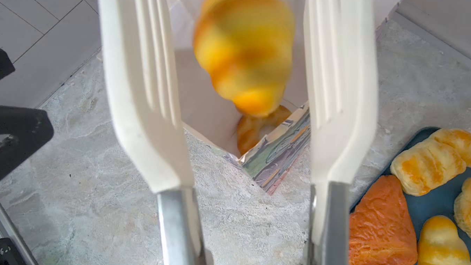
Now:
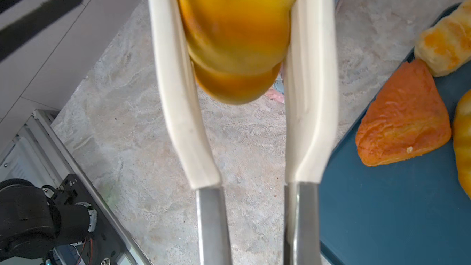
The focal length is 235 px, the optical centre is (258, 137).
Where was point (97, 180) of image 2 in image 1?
[39, 249]
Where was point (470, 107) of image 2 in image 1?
[435, 236]
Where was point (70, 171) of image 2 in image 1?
[2, 233]
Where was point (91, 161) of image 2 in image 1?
[33, 224]
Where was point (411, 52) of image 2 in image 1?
[388, 165]
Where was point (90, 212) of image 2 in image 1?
out of view
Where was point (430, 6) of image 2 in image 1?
[406, 119]
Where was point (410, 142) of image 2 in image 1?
[382, 261]
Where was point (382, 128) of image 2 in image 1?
[359, 247]
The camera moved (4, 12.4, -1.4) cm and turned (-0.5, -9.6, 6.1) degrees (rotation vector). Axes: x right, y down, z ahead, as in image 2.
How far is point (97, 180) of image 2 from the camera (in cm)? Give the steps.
Match in image 1: (39, 249)
Lens distortion: small, but non-square pixels can throw off triangulation
Depth by eye ≈ 45.9 cm
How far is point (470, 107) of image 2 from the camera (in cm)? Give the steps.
Match in image 1: (435, 236)
Lens distortion: small, but non-square pixels can throw off triangulation
Depth by eye ≈ 27.6 cm
